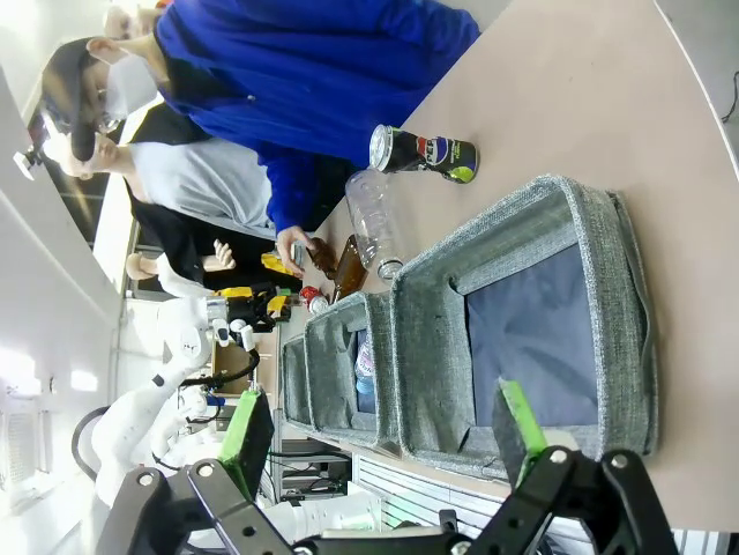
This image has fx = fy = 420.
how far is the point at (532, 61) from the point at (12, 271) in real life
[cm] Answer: 318.0 cm
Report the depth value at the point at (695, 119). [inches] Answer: 9.2 in
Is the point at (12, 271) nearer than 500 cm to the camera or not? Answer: Yep
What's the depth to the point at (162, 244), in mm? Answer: 1248 mm
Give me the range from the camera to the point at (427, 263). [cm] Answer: 45.5 cm
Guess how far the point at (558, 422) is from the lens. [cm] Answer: 34.5 cm
